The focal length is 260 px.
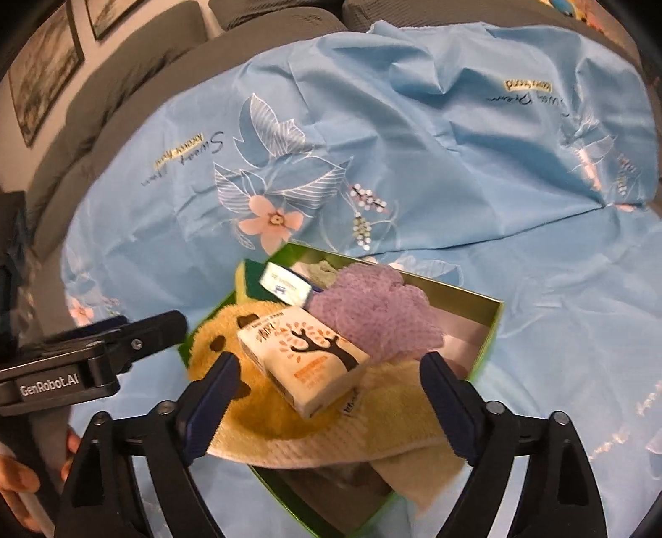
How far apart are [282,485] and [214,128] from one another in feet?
1.34

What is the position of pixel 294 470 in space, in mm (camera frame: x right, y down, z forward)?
(-32, 174, 172)

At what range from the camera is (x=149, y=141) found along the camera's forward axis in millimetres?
320

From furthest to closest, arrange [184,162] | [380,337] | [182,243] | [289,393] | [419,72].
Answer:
1. [182,243]
2. [184,162]
3. [419,72]
4. [380,337]
5. [289,393]

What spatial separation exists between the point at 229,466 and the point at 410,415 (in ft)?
0.67

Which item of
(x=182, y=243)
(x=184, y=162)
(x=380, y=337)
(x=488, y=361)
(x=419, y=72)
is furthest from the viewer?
(x=182, y=243)

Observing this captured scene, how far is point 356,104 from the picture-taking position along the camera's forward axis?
261mm

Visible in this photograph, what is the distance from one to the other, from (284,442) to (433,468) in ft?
0.31

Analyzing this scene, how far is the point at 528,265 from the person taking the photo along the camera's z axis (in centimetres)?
26.2

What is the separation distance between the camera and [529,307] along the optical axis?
0.22m

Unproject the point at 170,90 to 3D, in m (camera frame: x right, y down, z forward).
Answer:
(-0.336, -0.382, 0.369)

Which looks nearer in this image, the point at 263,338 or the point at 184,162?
the point at 263,338

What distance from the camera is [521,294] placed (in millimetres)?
240

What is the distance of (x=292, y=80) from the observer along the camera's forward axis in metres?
0.25

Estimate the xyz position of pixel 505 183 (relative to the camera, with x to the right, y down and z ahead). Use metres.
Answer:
(0.261, -0.133, 0.310)

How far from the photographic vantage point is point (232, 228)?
332 mm

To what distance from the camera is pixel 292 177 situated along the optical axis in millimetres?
292

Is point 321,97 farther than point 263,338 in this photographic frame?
Yes

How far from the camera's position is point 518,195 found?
0.31 m

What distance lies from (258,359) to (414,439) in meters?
0.10

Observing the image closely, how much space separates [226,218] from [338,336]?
0.809 ft

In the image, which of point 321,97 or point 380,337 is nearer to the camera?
point 380,337

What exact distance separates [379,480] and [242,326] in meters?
0.17
